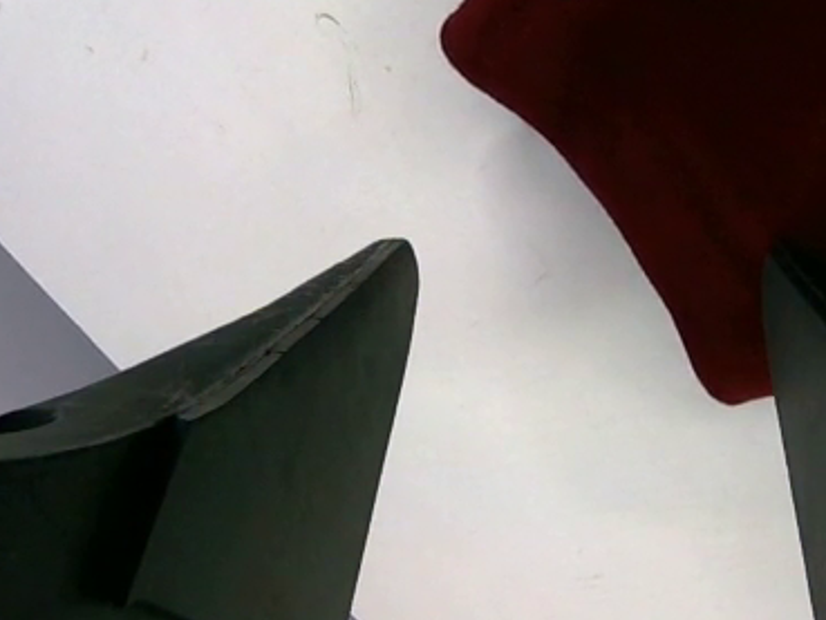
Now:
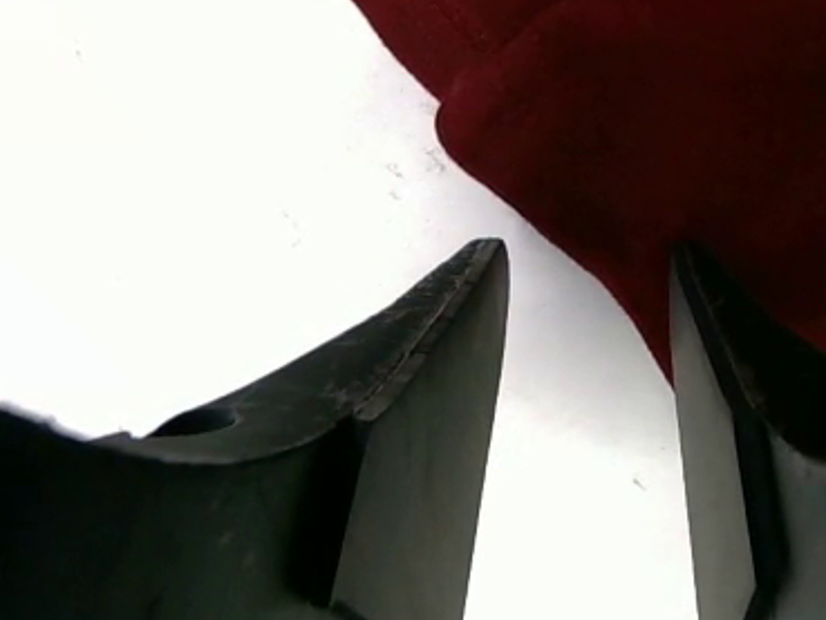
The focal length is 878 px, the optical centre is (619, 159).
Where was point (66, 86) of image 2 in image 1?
[326, 111]
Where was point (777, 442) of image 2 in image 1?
on the gripper
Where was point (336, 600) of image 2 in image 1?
on the gripper
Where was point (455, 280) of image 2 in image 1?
on the gripper
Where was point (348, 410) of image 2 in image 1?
on the gripper
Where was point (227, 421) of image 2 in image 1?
on the gripper
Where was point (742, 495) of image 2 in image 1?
on the gripper
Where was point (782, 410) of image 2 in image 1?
on the gripper
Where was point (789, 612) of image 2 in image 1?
on the gripper
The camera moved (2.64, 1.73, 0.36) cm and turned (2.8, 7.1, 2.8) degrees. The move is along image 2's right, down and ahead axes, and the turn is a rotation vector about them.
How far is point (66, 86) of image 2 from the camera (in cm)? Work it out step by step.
Same point in image 1: (326, 111)
Lens distortion: too large to triangulate
Depth by eye ≈ 17.7 cm
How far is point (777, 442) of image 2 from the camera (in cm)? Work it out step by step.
Same point in image 1: it moves with the camera, so can't triangulate
Depth by eye ≈ 6.4 cm
